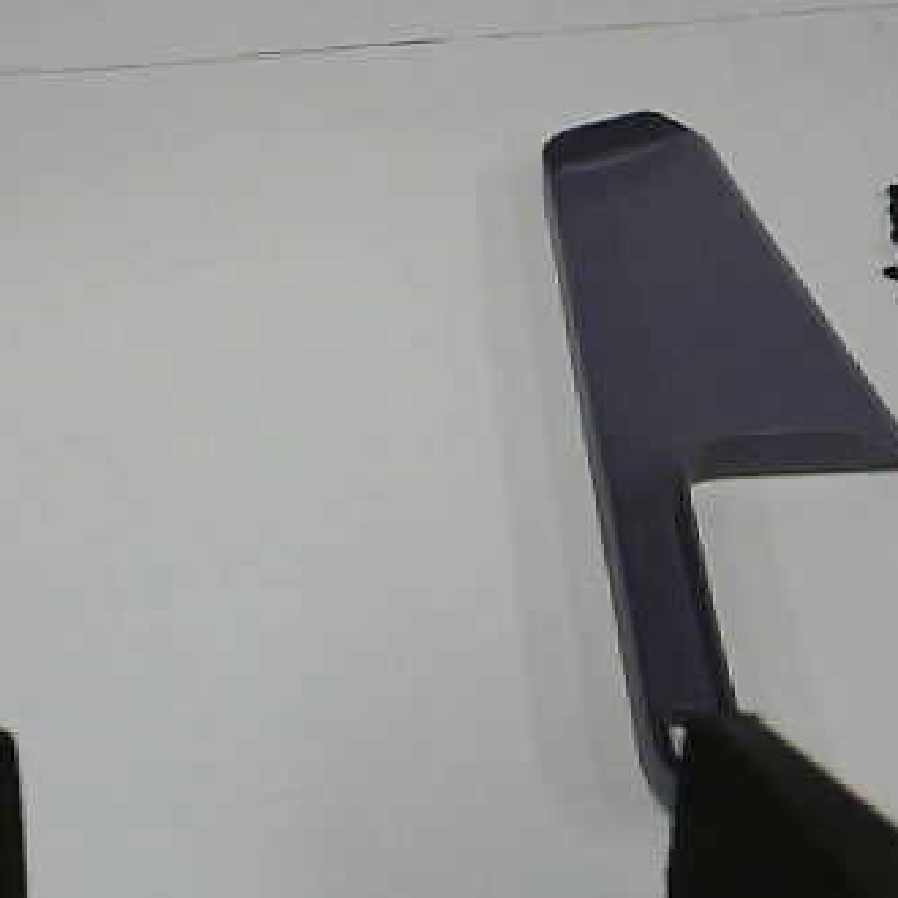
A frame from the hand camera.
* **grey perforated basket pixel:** not found
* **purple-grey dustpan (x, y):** (700, 336)
